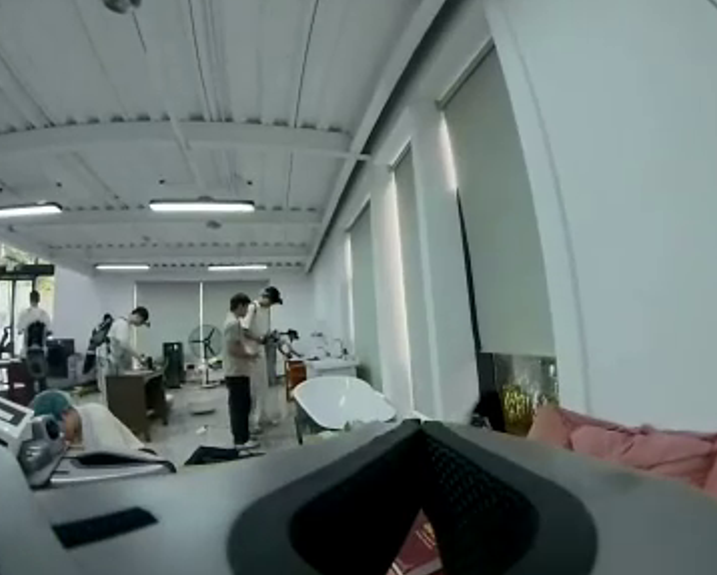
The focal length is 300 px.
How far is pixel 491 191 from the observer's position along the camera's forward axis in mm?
1351

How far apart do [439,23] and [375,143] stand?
118.7 cm

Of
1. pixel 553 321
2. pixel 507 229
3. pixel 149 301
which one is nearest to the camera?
pixel 553 321

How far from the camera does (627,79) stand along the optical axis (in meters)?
0.474

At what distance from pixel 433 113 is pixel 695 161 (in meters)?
1.645

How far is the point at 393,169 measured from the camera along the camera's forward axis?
258.6cm

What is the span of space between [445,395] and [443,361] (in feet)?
0.600

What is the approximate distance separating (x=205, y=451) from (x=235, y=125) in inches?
94.56

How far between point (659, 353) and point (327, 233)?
4288mm

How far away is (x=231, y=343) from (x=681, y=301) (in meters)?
3.290

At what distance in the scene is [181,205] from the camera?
3155 mm

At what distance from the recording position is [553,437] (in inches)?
27.07

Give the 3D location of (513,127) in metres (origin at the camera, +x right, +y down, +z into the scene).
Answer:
(0.674, -0.734, 1.143)

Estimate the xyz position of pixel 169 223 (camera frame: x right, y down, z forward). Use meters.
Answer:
(-2.614, -0.844, 3.938)

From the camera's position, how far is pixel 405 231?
7.809 ft

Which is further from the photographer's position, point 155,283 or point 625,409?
point 155,283

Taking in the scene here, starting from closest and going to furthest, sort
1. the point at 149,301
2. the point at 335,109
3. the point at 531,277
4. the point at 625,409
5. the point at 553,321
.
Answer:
the point at 625,409 < the point at 553,321 < the point at 531,277 < the point at 335,109 < the point at 149,301

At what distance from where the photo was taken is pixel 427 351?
6.780ft

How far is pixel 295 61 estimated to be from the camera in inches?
69.79

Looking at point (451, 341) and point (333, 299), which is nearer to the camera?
point (451, 341)

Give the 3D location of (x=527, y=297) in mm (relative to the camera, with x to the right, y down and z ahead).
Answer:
(718, 47, 1159)

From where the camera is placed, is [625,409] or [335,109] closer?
[625,409]

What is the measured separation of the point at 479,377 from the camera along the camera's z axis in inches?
61.20
